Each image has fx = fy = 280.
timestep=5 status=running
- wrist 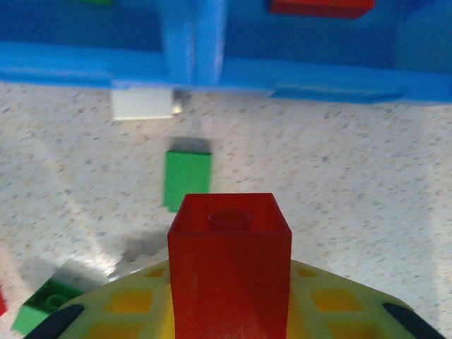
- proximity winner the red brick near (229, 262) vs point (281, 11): red brick near (229, 262)
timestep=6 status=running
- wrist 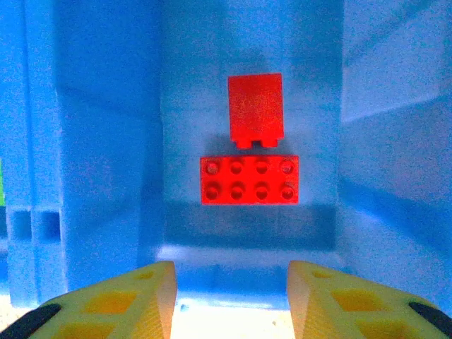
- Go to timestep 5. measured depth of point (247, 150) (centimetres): 20.2
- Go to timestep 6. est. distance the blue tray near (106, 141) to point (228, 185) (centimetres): 8.3
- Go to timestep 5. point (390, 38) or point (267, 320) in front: point (267, 320)
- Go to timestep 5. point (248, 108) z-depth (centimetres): 19.7
